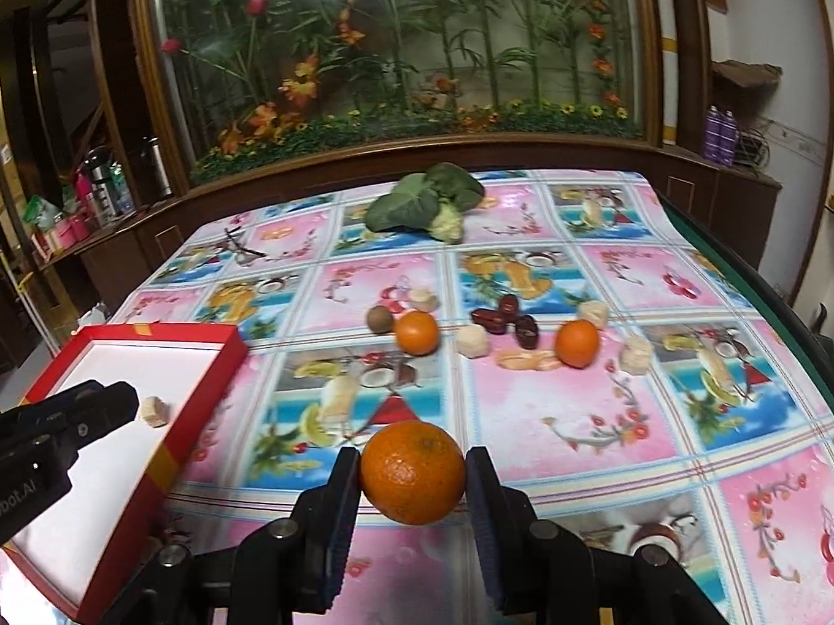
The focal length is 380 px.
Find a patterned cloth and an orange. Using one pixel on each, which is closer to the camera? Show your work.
Patterned cloth: at (716, 456), depth ~ 16.6 cm
Orange: at (413, 470), depth ~ 10.8 cm
Comparison: 10.8 < 16.6
Closer: orange
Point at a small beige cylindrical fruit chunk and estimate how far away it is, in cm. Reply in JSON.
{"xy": [471, 337], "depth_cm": 25.2}
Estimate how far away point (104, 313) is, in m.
1.331
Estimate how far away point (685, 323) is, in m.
0.255
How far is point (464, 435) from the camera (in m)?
0.210
